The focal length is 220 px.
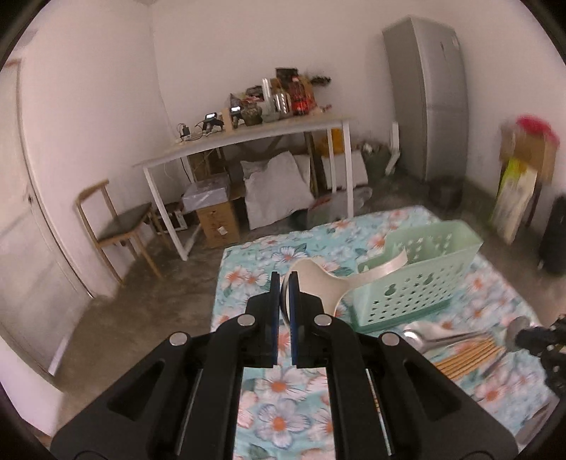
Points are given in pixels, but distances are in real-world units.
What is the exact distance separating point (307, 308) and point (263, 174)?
4.778 feet

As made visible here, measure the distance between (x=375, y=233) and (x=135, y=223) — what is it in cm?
124.1

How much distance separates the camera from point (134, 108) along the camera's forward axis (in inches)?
58.30

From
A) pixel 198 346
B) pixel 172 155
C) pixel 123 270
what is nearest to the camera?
pixel 198 346

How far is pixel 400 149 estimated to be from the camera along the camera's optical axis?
2.020m

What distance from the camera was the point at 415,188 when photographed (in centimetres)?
173.2

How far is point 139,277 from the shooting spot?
126.4 cm

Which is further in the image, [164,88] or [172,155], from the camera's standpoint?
[164,88]

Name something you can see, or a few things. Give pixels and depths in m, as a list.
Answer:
- mint green utensil basket [417, 280]: 0.229 m
- wooden chair [116, 219]: 1.204 m
- cream plastic ladle [325, 283]: 0.154 m

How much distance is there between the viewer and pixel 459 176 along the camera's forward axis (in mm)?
1675

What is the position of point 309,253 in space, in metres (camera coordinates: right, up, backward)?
(0.052, -0.058, -0.440)

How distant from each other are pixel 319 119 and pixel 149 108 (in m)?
1.898

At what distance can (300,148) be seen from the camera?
179.7cm

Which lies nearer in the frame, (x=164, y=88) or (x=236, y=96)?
(x=236, y=96)

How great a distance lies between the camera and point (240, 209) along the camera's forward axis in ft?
5.206

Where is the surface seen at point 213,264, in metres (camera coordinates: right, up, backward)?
(-0.443, -0.247, -1.305)

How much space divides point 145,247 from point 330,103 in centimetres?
222.0

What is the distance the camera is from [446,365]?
19.1 cm
